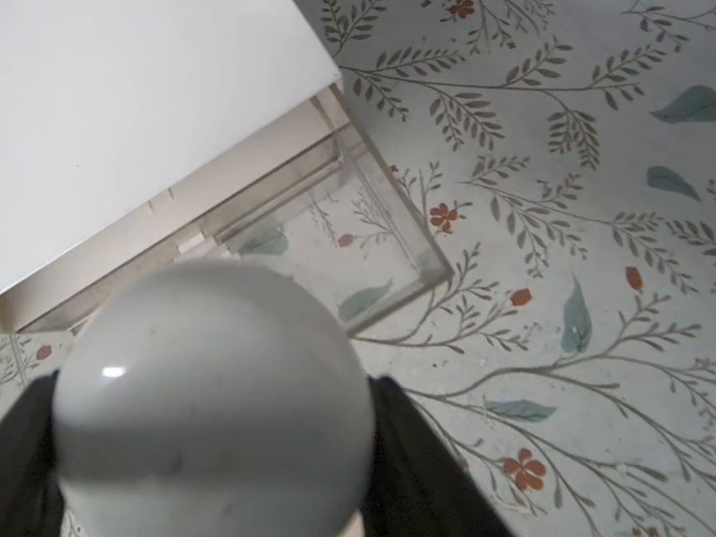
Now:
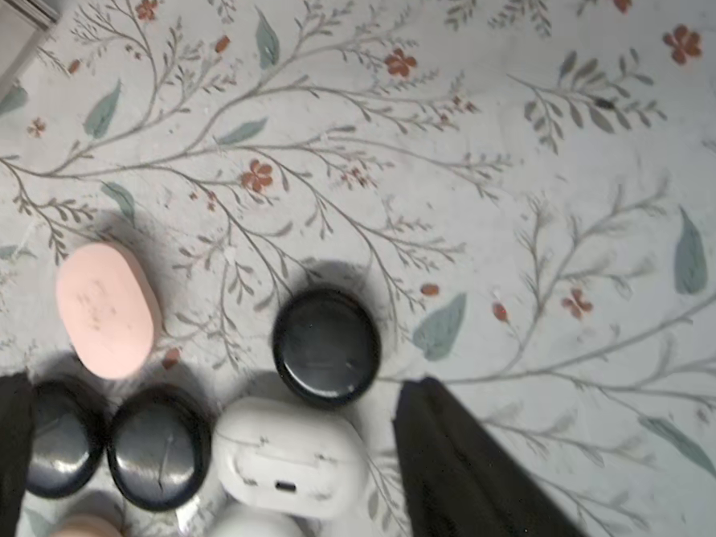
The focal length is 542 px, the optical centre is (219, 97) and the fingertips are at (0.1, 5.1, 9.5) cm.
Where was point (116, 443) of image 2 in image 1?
out of view
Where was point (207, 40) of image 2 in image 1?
[504, 284]
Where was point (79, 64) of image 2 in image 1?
[352, 240]
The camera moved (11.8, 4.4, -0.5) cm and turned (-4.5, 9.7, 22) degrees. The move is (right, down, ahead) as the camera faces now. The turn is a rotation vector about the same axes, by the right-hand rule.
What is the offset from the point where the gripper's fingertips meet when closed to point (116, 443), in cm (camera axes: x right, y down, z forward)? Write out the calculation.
Same point in image 1: out of view, so can't triangulate
Estimated depth ≈ 24.8 cm
Right of the camera ≈ -4.7 cm
Down from the camera ≈ 14.8 cm
Offset = (right, down, depth) − fingertips = (-4.7, 14.8, 24.8) − (0.1, 5.1, 9.5) = (-4.8, 9.7, 15.3) cm
Between the fingers? no
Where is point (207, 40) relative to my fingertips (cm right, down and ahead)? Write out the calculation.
Same point in image 1: (504, 284)
Lens distortion: small
Corrected for the turn = (504, 284) rotated by (4.5, -9.7, -22) degrees = (430, 134)
Parallax in x = 430 − 207 = 223 px
Pixels from centre = 430 − 219 = 211 px
Depth = (focal length × move right − pixels from centre × move ahead) ÷ parallax = (542 × 11.8 − 211 × (-0.5)) ÷ 223 = (6395.6 − (-105.5)) ÷ 223 = 6501.1 ÷ 223 = 29.2 cm
Right of the camera ≈ -0.6 cm
Down from the camera ≈ -2.9 cm
Offset = (right, down, depth) − fingertips = (-0.6, -2.9, 29.2) − (0.1, 5.1, 9.5) = (-0.7, -8.0, 19.7) cm
Between the fingers? no
